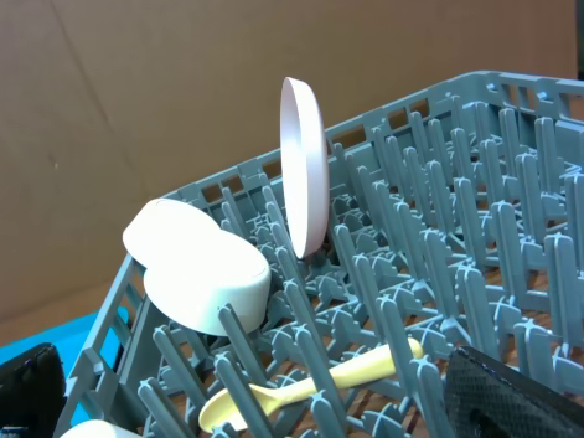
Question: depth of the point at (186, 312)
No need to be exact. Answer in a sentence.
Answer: From the viewpoint of this photo, the point at (186, 312) is 318 millimeters away.

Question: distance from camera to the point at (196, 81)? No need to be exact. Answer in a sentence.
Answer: In this image, the depth of the point at (196, 81) is roughly 543 millimeters.

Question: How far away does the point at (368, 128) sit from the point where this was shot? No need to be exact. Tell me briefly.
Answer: The depth of the point at (368, 128) is 568 millimeters.

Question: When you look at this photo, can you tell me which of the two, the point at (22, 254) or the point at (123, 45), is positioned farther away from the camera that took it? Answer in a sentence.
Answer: Of the pair the point at (22, 254) and the point at (123, 45), the one farther out is the point at (22, 254).

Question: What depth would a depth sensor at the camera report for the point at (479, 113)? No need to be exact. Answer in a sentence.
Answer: From where the picture was taken, the point at (479, 113) is about 555 millimeters away.

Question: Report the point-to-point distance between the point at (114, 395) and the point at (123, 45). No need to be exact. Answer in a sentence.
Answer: The direct distance between the point at (114, 395) and the point at (123, 45) works out to 431 millimeters.

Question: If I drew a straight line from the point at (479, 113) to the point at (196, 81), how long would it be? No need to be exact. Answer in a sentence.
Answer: The Euclidean distance from the point at (479, 113) to the point at (196, 81) measures 381 millimeters.

